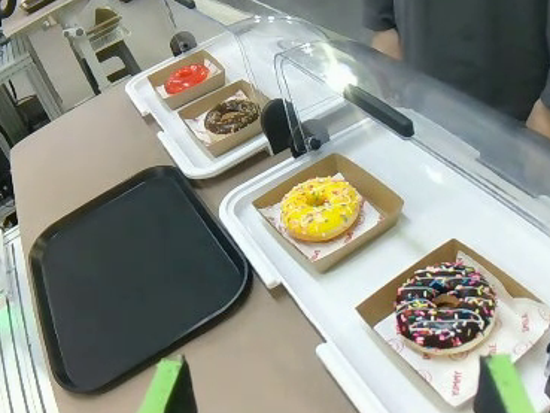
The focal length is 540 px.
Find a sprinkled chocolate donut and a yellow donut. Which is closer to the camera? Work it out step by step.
Sprinkled chocolate donut: at (447, 301), depth ~ 45.9 cm
Yellow donut: at (321, 206), depth ~ 60.4 cm
Compare the depths: 45.9 < 60.4
Closer: sprinkled chocolate donut
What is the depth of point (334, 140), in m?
0.711
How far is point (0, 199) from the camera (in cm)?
243.2
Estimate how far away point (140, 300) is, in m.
0.610
